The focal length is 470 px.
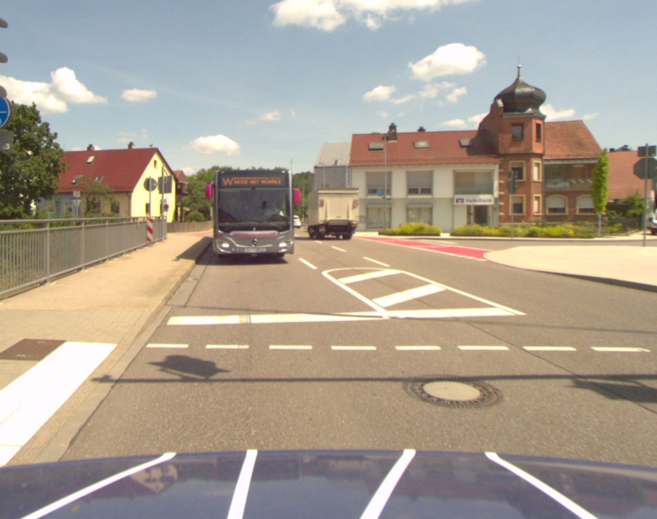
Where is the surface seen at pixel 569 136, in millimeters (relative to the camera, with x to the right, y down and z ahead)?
(21508, -11375, 45888)

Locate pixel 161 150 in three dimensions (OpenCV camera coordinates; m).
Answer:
(-18.50, -12.04, 48.45)

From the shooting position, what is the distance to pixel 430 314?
8089 mm

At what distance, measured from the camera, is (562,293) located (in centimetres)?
1010

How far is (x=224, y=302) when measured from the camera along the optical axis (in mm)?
8729

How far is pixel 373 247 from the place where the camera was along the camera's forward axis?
22.7 meters

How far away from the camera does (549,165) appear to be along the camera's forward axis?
43.9 metres

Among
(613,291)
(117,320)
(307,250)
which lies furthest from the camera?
(307,250)

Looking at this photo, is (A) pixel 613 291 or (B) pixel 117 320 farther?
(A) pixel 613 291

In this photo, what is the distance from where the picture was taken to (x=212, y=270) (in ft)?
45.0

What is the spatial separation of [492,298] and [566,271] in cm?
528

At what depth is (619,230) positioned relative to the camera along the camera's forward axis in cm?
4407

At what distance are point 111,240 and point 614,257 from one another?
15936 millimetres

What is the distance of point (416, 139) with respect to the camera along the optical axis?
147 ft

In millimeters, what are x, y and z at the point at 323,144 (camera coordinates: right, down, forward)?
(-1060, -17260, 69165)

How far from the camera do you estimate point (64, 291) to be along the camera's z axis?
8.70 m

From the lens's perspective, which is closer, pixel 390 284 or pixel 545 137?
pixel 390 284

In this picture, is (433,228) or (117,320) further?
(433,228)

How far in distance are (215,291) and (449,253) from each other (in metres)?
11.2

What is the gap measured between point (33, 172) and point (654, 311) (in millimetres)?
37821

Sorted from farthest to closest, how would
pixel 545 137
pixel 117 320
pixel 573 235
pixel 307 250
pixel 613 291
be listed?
pixel 545 137, pixel 573 235, pixel 307 250, pixel 613 291, pixel 117 320

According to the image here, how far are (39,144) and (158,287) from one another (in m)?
32.6

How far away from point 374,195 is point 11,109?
3109cm
